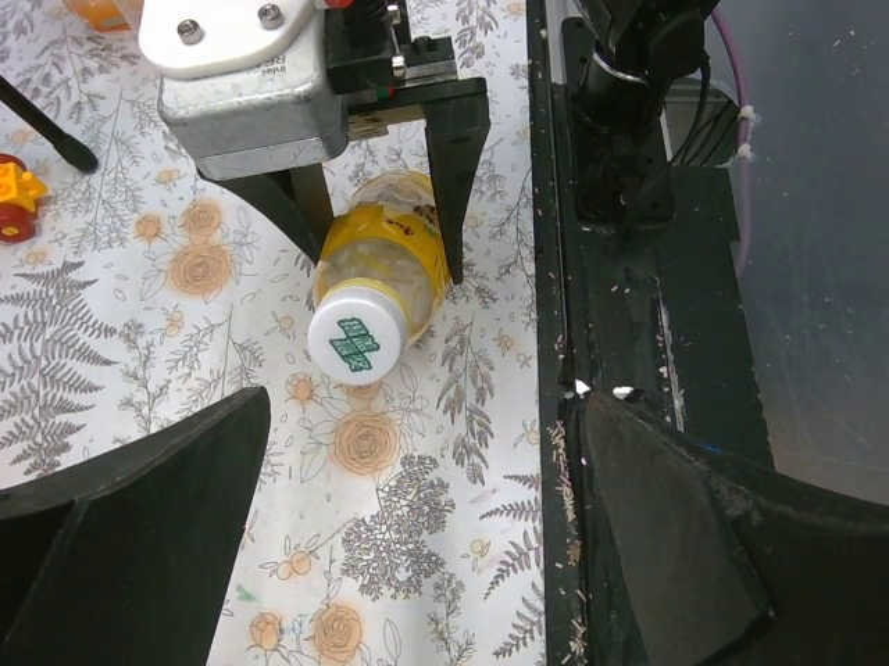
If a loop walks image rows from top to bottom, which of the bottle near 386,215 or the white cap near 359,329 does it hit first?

the bottle

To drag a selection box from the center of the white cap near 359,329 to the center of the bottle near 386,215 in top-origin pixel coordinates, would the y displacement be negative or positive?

negative

